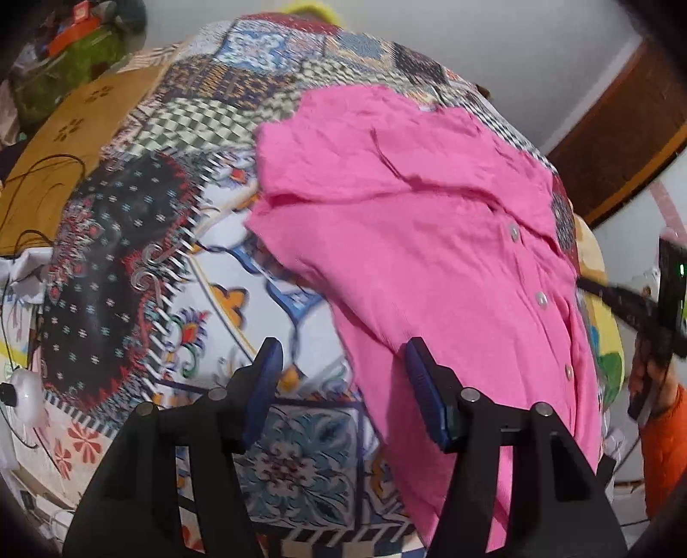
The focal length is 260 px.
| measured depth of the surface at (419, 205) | 18.0 centimeters |
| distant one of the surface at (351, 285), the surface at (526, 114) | The surface at (526, 114) |
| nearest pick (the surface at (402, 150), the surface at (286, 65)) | The surface at (402, 150) |
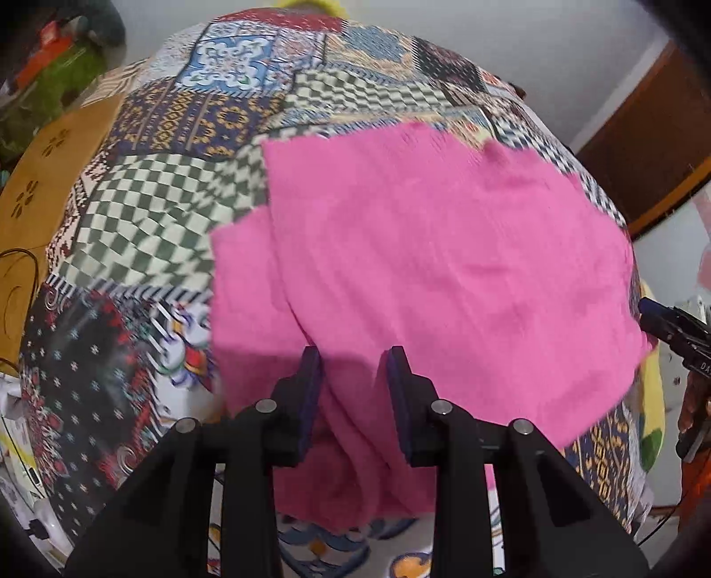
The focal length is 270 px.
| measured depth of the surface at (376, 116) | 24.4 centimeters |
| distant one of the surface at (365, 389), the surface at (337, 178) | The surface at (337, 178) |
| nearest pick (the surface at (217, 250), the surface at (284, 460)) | The surface at (284, 460) |
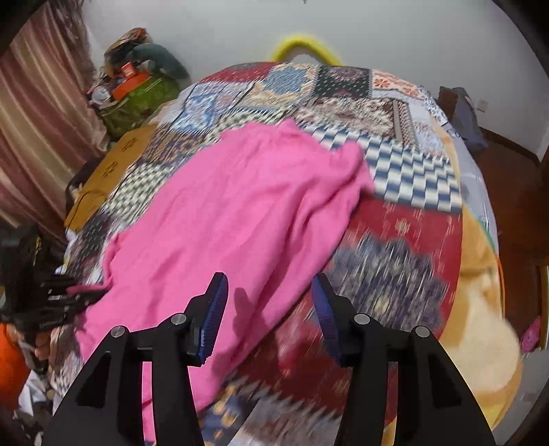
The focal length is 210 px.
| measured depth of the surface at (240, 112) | 44.5 centimeters |
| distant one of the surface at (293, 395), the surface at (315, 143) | The surface at (315, 143) |
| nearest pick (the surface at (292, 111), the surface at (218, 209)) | The surface at (218, 209) |
